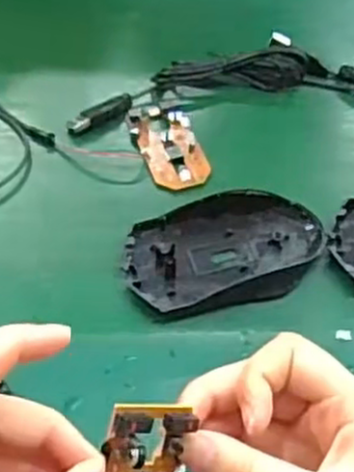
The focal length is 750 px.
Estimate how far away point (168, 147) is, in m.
0.473
